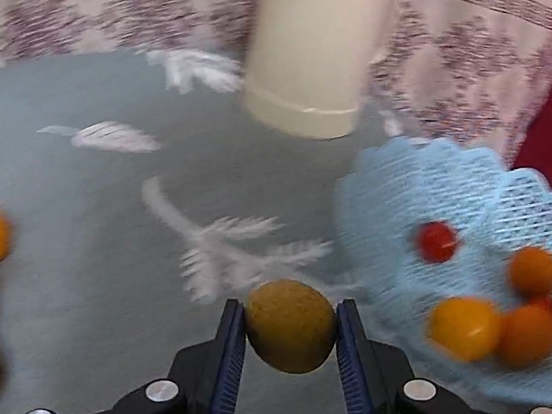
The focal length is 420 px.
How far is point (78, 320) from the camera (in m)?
0.193
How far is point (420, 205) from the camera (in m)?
0.301
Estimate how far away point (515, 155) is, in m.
1.032
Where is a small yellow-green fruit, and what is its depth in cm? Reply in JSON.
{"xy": [289, 320], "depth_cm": 11.2}
